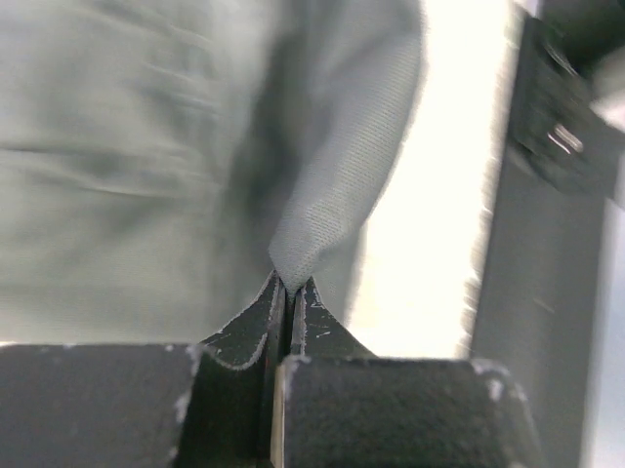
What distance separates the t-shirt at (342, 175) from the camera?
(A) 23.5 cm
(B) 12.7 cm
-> B
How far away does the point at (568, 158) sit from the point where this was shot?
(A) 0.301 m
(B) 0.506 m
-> A
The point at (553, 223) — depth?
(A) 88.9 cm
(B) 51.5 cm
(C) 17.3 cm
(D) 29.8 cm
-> D
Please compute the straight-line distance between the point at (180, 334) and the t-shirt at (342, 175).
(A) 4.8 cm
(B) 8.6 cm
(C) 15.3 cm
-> C
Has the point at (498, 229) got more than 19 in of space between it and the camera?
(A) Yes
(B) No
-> B
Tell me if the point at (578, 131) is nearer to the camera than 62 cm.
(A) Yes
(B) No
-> A
